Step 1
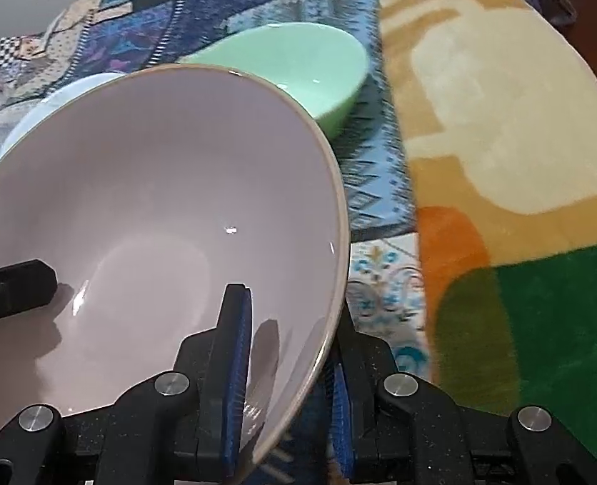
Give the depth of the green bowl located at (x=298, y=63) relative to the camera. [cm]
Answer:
It's roughly 32.9cm from the lens.
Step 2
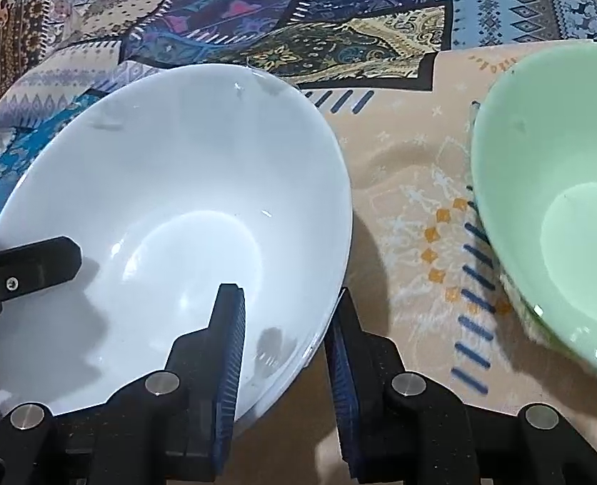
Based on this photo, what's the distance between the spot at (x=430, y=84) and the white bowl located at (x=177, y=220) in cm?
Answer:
Somewhere around 13.1cm.
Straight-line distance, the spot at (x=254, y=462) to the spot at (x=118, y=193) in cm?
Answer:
About 12.2cm apart.
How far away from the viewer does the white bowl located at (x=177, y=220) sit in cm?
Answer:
Estimated at 18.1cm.
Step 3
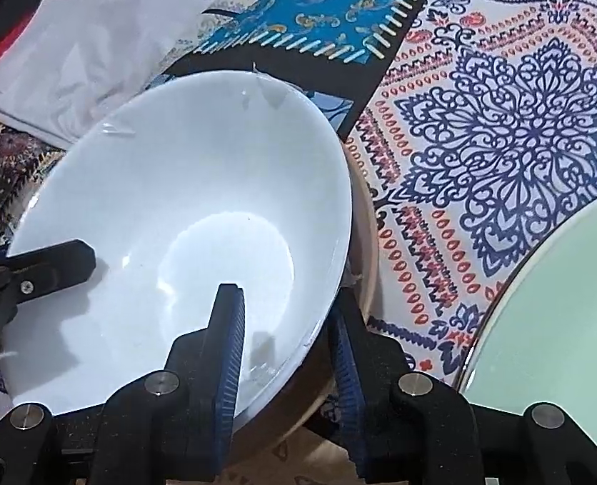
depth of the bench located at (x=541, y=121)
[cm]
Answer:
Around 18.5cm.
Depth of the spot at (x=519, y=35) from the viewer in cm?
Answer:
21.6cm or so.
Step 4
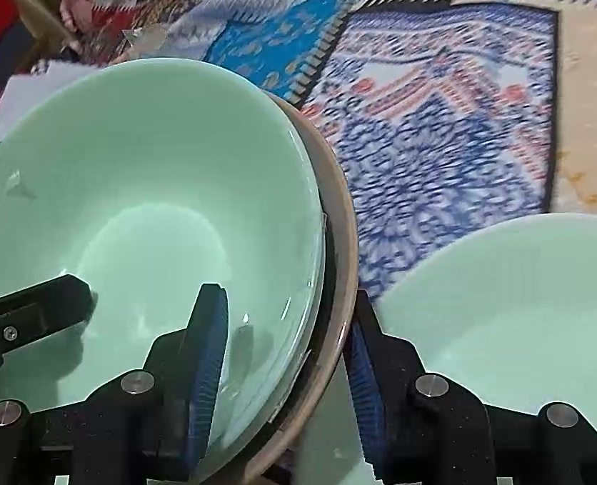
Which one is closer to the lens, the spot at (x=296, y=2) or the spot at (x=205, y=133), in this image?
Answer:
The spot at (x=205, y=133) is closer to the camera.
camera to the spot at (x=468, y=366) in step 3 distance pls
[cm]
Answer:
It's roughly 12.7cm from the lens.
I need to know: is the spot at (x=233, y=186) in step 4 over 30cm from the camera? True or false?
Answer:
false
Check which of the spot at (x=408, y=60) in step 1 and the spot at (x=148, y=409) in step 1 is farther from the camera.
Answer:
Farther: the spot at (x=408, y=60) in step 1
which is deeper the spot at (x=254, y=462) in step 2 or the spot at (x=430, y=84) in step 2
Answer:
The spot at (x=430, y=84) in step 2, by depth.
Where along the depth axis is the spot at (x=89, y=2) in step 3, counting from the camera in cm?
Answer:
Maybe 58.6cm.
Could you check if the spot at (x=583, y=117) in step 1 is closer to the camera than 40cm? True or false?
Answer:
true
